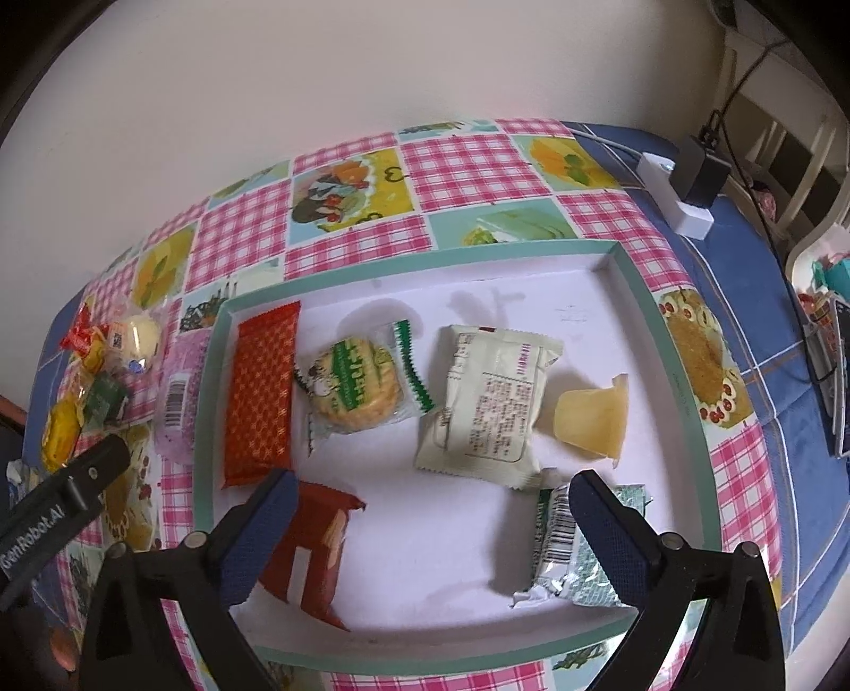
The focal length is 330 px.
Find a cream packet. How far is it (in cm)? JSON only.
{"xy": [489, 403], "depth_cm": 16.2}
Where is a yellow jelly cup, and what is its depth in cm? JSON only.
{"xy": [589, 420], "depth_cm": 14.3}
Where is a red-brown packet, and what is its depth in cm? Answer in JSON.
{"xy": [311, 544], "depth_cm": 13.6}
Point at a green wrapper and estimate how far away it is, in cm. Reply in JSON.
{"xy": [356, 382], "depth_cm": 17.0}
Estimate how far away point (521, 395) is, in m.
0.163
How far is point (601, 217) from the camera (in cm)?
23.9
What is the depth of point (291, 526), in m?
0.140
